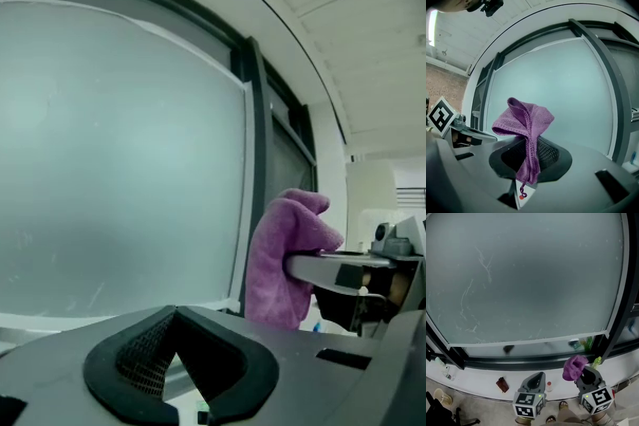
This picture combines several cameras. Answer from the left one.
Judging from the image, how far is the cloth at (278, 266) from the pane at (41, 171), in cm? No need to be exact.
52 centimetres

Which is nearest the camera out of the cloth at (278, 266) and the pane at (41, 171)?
The cloth

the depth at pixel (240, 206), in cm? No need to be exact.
77 centimetres

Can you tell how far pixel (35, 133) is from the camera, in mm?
234 millimetres

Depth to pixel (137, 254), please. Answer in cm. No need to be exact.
43 centimetres

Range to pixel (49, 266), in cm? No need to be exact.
25 centimetres

